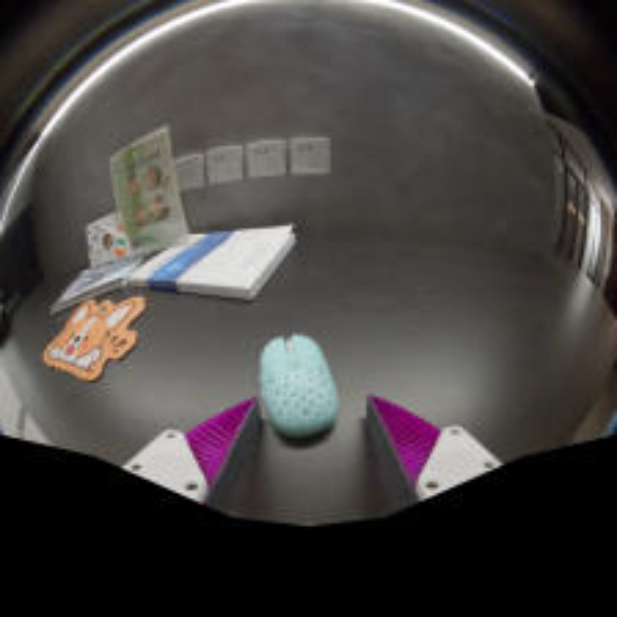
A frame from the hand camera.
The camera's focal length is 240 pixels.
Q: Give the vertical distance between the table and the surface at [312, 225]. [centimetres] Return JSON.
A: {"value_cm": 1.6}
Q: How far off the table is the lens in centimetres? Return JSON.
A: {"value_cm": 18.6}
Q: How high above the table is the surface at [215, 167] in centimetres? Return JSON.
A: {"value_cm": 18.7}
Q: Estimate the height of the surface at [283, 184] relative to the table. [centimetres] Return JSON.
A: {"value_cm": 12.3}
